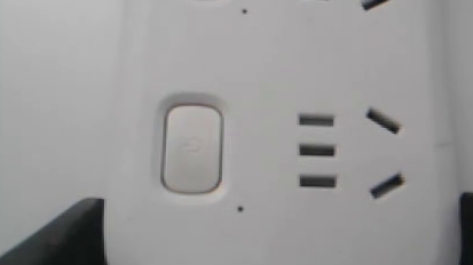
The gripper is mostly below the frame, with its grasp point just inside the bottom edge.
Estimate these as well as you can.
Prompt: Is the switches higher or lower than the gripper's aim point in the wrist camera, and by what distance? Use a full sentence.
Response: Relative to where the jaws point in the wrist view, the switches are 2.7 centimeters up.

Prompt: What's the camera's distance to the switches? Use a full sentence.
Response: The distance from the camera to the switches is 10.8 centimeters.

Prompt: Should the end effector go left or right so it's aligned with the switches? Use a full sentence.
Response: To center on the switches, the arm must translate left.

